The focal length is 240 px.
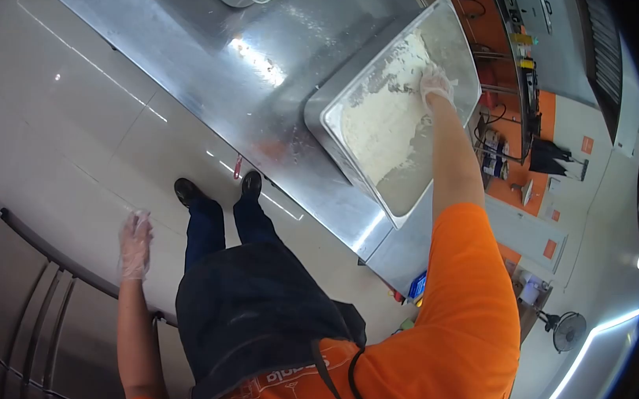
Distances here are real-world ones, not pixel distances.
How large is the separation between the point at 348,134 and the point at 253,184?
90.2cm

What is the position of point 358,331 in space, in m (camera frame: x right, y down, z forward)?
(0.102, 0.314, 0.511)

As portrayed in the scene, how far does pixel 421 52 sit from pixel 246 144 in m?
0.577

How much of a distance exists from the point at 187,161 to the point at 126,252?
902 millimetres

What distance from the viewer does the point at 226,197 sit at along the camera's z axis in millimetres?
1219

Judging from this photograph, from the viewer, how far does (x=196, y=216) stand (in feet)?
3.423

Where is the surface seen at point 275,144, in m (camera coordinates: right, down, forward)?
(-0.083, -0.105, 0.451)

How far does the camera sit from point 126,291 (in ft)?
1.100

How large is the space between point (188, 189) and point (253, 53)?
3.105ft

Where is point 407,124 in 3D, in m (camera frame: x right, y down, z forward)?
(0.245, -0.202, 0.610)

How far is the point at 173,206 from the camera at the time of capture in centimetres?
114.0

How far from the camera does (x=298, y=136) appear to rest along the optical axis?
47.2 centimetres

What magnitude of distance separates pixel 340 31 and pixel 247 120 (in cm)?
28.8

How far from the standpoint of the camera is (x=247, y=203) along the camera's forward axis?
49.50 inches

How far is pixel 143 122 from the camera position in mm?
882

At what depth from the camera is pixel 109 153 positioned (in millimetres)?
802

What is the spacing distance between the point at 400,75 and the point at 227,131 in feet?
1.530

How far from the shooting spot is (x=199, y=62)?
1.049 feet
